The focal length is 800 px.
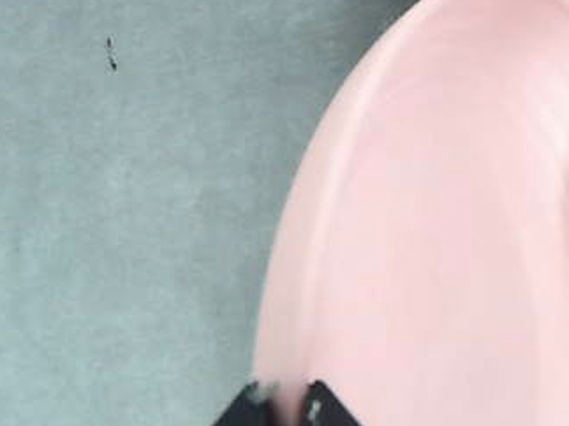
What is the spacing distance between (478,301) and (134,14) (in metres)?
0.240

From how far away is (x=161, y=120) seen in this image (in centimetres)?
38.3

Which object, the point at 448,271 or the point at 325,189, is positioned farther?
the point at 448,271

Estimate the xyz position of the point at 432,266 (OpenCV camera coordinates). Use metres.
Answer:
(0.039, 0.014, 0.209)

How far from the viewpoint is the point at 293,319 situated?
0.428 ft

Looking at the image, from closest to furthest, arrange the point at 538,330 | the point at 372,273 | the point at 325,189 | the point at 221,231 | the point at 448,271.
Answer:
the point at 325,189 < the point at 372,273 < the point at 448,271 < the point at 538,330 < the point at 221,231

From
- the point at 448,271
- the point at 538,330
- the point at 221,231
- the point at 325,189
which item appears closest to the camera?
the point at 325,189

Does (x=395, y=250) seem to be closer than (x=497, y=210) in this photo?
Yes

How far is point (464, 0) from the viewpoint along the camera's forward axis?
0.197m

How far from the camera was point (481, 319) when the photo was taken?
226 mm

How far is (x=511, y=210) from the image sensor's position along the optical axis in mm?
237

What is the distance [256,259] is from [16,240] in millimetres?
122

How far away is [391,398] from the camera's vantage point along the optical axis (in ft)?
0.631

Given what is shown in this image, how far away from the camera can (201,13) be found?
382 millimetres

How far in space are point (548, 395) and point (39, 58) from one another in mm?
285

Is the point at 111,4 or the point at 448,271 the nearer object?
the point at 448,271

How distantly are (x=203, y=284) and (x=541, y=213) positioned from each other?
0.175 m

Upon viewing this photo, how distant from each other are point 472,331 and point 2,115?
275 millimetres

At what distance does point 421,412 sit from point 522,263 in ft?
0.215

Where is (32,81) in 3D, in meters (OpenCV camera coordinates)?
(-0.125, -0.065, 0.398)

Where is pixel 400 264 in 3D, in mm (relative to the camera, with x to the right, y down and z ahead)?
(29, 13, 198)

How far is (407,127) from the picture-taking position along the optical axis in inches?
7.74

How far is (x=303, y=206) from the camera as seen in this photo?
0.459 ft
